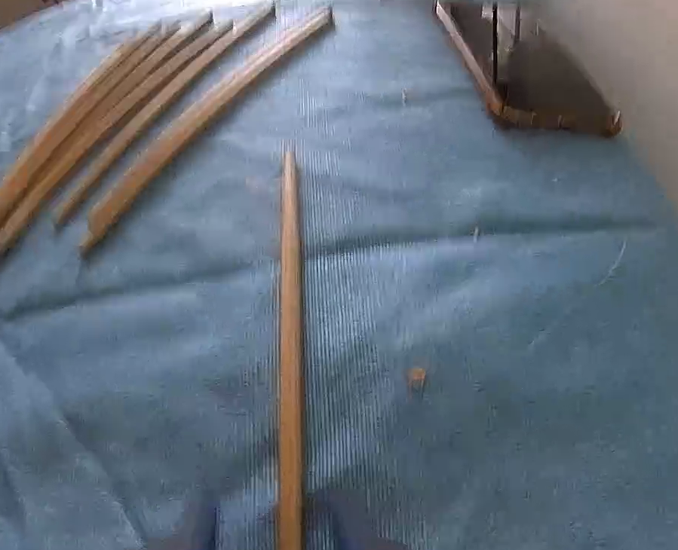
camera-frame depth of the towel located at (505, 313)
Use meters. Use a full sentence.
The depth of the towel located at (505, 313) is 0.156 meters.
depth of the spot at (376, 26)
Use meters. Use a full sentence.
The depth of the spot at (376, 26) is 0.291 meters.
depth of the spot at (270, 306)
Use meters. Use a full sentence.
The depth of the spot at (270, 306) is 0.162 meters.
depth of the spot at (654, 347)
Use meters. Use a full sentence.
The depth of the spot at (654, 347) is 0.147 meters.
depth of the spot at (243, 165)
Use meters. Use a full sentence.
The depth of the spot at (243, 165) is 0.208 meters.
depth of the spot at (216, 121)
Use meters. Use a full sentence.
The depth of the spot at (216, 121) is 0.232 meters.
